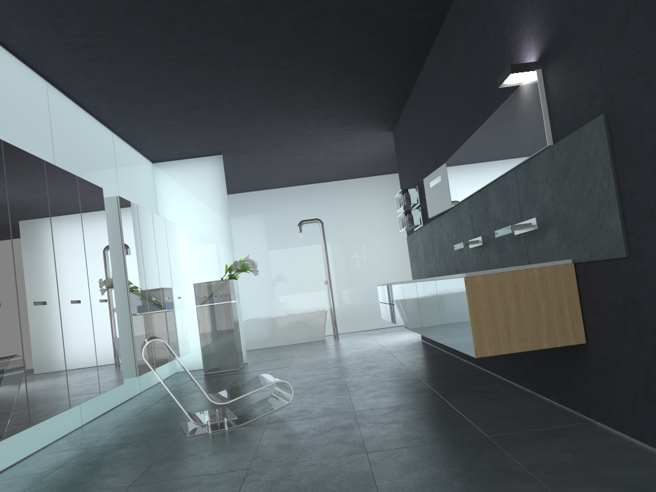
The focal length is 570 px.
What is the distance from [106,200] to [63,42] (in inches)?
79.7

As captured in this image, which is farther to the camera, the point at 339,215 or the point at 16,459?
the point at 339,215

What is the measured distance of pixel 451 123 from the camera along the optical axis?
6325 mm

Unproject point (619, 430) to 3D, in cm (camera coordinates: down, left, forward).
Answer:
(104, -177, 345)

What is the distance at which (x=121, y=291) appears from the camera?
6888 millimetres

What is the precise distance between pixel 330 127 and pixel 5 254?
6176mm

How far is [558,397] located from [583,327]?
857 millimetres

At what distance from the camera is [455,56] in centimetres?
582

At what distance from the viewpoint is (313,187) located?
46.3ft

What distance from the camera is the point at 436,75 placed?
6693 millimetres

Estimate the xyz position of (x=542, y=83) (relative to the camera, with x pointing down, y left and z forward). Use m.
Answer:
(-1.19, -1.46, 3.87)

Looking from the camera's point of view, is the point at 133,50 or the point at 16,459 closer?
the point at 16,459

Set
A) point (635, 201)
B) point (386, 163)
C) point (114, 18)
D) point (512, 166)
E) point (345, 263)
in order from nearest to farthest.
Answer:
point (635, 201) < point (512, 166) < point (114, 18) < point (386, 163) < point (345, 263)

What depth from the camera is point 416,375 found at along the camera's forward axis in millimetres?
6506

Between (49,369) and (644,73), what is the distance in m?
4.64

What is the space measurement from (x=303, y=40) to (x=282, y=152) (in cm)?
468

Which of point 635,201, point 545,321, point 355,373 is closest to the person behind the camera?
point 635,201

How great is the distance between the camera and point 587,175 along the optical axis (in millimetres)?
3401

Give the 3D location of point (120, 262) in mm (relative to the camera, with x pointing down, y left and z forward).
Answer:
(48, 2521, 6909)

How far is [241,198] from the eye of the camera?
14.1 meters

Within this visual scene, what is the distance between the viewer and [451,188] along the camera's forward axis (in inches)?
256

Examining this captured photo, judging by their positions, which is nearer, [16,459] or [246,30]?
[16,459]

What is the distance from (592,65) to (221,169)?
7.84 m
